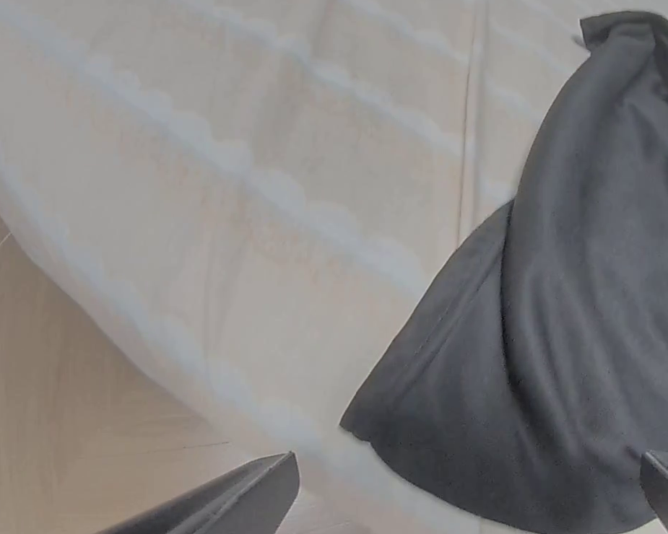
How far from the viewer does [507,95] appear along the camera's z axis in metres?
0.199

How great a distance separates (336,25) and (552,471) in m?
0.259

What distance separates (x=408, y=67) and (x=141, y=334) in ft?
0.623

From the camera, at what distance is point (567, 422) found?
0.355 feet

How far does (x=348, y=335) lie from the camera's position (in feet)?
0.462

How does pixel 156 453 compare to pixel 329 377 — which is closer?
pixel 329 377

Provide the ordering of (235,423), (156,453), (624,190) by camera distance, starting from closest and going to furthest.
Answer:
(235,423) < (624,190) < (156,453)

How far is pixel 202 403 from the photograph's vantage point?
149 millimetres

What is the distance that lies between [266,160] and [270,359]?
8.5cm

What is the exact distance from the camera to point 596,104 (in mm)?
174

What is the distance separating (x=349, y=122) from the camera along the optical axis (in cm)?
18.1

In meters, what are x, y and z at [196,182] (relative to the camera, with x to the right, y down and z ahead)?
(-0.060, -0.035, 0.165)

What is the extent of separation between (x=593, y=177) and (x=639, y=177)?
0.152 feet

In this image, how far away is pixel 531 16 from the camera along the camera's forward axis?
0.821 ft

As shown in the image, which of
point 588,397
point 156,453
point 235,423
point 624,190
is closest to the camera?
point 588,397

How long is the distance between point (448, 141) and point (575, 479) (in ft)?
0.540

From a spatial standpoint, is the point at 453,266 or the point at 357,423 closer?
the point at 357,423

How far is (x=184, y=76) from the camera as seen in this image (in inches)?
7.48

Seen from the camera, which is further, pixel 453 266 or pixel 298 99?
pixel 298 99

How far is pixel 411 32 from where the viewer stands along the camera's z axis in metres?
0.218

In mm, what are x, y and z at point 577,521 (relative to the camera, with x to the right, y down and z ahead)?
(83, 97, 100)

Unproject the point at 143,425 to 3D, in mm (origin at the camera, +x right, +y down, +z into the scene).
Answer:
(-273, 208, 498)

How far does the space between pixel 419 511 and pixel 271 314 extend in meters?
0.093
